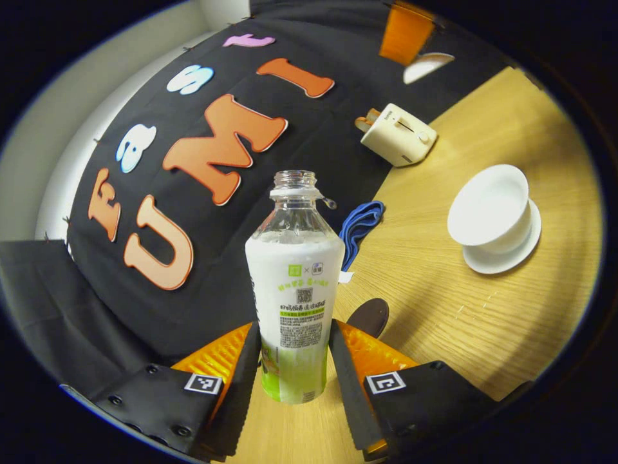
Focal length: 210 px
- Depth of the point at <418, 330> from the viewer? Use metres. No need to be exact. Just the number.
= 0.15
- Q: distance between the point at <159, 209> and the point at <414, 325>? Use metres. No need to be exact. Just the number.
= 0.77
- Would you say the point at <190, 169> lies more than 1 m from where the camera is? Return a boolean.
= false
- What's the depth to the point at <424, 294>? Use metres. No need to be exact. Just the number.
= 0.18
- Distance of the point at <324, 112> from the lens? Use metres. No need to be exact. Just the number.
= 0.59
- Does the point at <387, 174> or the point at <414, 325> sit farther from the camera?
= point at <387, 174>
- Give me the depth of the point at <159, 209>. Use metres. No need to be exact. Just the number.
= 0.57
